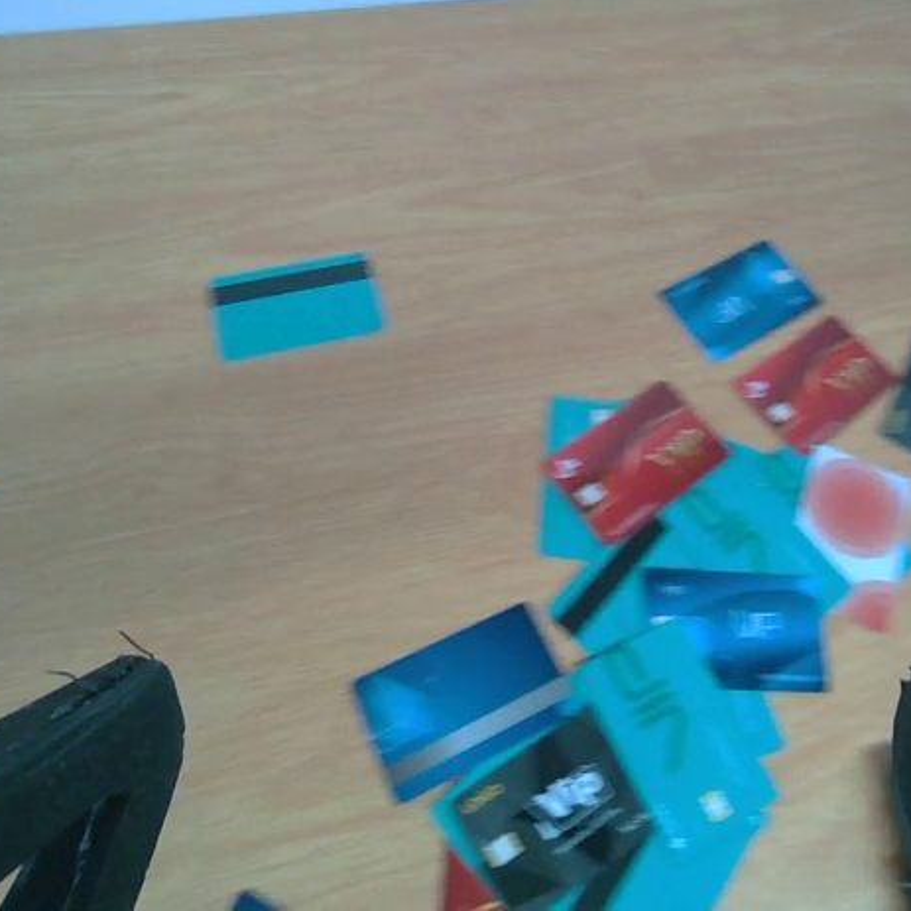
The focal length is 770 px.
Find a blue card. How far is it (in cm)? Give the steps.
Location: (485, 689)
Edge pixels: (374, 744), (552, 656)
Size in the image = √((552 − 374)² + (744 − 656)²) = 199 px
Physical size ≈ 8.3 cm
Depth = focal length × physical size / size in the image = 770 × 8.3 / 199 = 32.1 cm
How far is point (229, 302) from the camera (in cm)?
40.1
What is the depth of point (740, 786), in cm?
32.3
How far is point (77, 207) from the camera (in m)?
0.417
